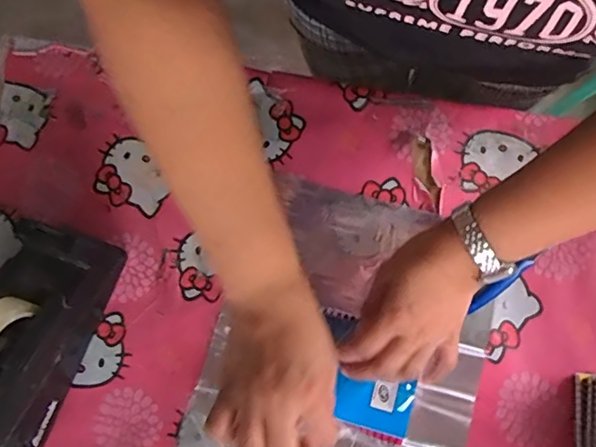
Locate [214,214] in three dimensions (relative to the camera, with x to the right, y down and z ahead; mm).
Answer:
(-54, -6, 349)

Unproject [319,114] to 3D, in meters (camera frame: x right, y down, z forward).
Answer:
(0.023, -0.114, 0.558)

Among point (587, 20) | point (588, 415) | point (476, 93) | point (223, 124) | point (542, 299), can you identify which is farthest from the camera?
point (476, 93)

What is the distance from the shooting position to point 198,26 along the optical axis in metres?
0.317

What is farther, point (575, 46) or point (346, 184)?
point (346, 184)

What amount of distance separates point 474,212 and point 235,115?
18.6 centimetres

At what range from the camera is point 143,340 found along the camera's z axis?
515 millimetres

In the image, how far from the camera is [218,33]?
1.071 feet

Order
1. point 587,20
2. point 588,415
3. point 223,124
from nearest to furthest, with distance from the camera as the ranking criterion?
point 587,20 → point 223,124 → point 588,415

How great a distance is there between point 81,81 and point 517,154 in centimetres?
46.3

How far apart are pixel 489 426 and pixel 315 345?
0.230 m

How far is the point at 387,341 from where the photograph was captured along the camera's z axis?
0.395m

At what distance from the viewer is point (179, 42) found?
1.027 ft

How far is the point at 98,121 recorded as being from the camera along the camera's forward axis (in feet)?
1.848

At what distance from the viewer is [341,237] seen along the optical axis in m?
0.529

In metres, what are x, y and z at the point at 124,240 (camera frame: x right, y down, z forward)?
(-0.174, 0.017, 0.540)

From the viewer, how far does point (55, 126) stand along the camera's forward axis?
0.565 metres

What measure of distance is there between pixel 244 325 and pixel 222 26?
19.8cm

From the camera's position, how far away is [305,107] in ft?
1.834

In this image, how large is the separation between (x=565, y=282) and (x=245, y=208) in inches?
13.32

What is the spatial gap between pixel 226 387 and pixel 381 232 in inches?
9.19

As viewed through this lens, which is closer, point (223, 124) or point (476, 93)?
point (223, 124)

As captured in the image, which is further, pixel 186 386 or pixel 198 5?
pixel 186 386
